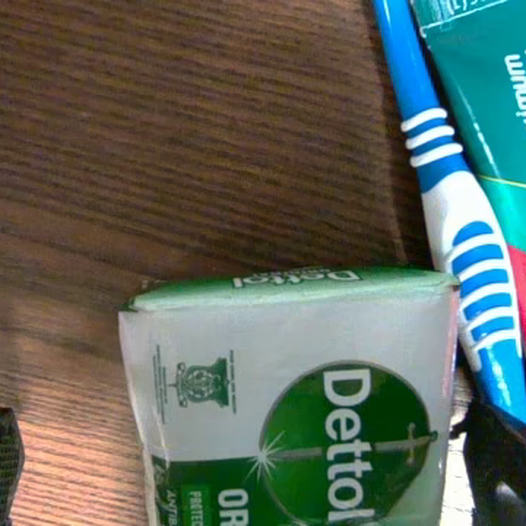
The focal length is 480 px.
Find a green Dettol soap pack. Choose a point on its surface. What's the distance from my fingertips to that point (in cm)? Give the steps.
Where the fingertips would meet: pixel (224, 435), depth ≈ 9.5 cm
Green Dettol soap pack: pixel (290, 364), depth ≈ 7.0 cm
Ahead = object depth - fingertip depth = 7.0 - 9.5 = -2.5 cm
Right of the fingertips ≈ 1.0 cm
Down from the fingertips ≈ -2.0 cm
Total distance = √(ahead² + right² + down²) = √((-2.5)² + 1.0² + (-2.0)²) = 3.4 cm
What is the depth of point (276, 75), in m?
0.094
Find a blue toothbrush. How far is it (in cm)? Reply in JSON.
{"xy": [465, 233], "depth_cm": 8.7}
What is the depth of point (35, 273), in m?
0.101
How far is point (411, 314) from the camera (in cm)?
7.0
